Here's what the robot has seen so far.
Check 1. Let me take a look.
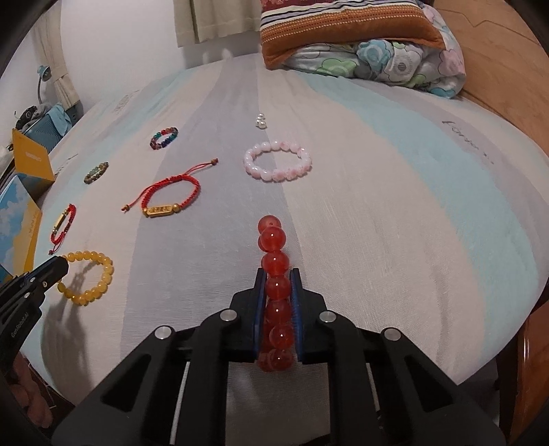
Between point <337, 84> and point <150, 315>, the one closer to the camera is point <150, 315>.
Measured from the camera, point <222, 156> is 24.2 centimetres away.
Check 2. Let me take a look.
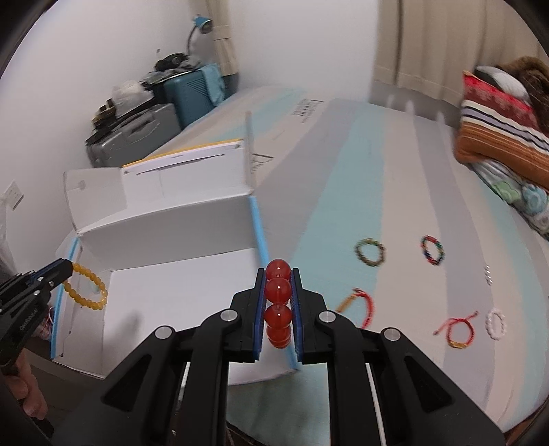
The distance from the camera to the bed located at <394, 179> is 53.3 centimetres.
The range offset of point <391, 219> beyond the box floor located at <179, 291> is 10.7 centimetres.
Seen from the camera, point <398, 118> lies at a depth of 84.1 centimetres.
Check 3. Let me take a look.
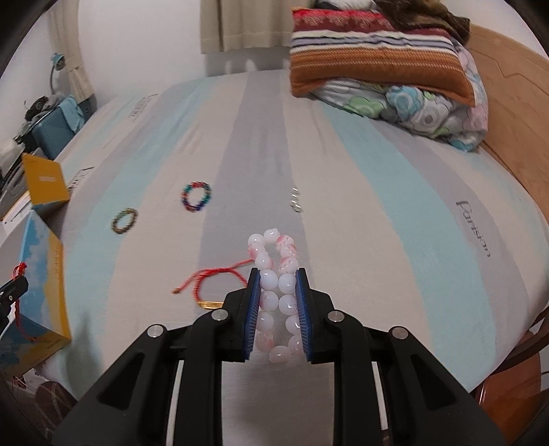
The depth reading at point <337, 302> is 23.8 centimetres.
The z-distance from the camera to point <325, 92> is 65.7 centimetres.
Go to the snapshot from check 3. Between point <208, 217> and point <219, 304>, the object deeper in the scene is point <208, 217>.
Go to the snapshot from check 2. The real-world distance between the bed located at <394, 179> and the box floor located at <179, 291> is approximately 59.7 centimetres.
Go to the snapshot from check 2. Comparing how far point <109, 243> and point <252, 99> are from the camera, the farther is point <252, 99>.
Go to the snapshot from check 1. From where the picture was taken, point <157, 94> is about 64.6 centimetres away.
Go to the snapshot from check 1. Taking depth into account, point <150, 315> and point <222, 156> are 19.2 centimetres apart.
